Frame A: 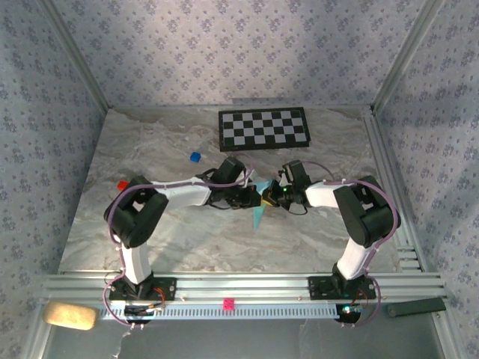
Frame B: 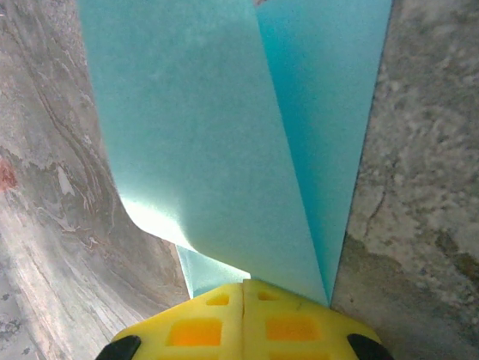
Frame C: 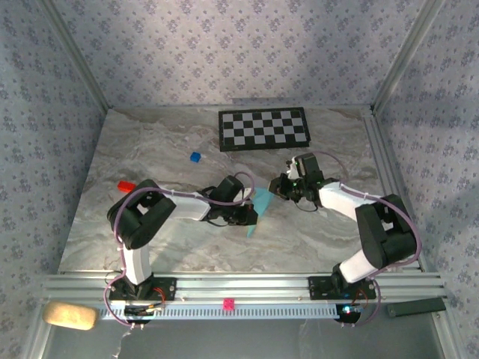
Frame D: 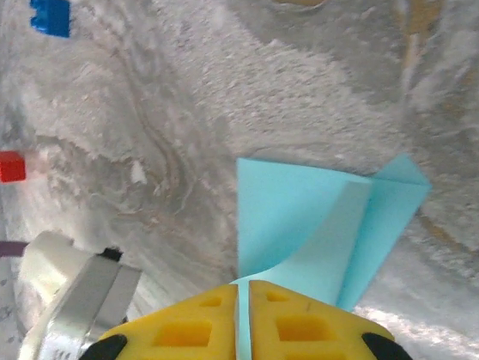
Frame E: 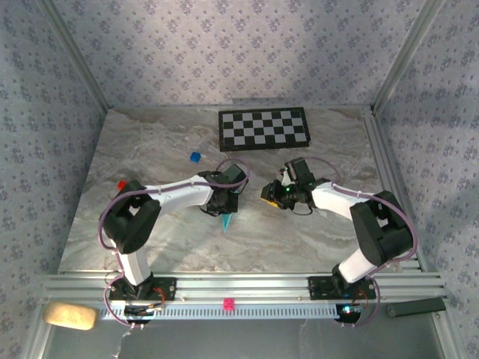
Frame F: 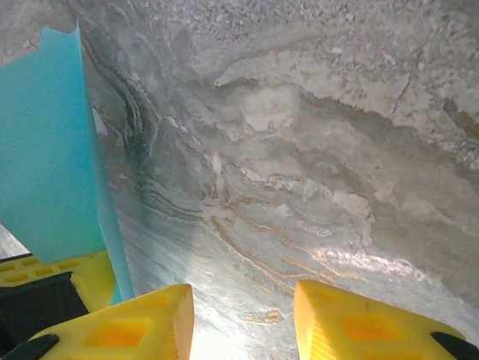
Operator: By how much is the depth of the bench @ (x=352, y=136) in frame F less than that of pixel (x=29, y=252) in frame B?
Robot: 25.6 cm
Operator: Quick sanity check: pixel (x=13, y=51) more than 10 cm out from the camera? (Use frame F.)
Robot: yes
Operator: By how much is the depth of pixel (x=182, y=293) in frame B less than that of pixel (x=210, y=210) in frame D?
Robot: 6.7 cm
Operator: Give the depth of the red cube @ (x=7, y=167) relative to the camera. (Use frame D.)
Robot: 45.8 cm
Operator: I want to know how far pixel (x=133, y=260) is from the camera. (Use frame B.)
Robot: 15.1 cm
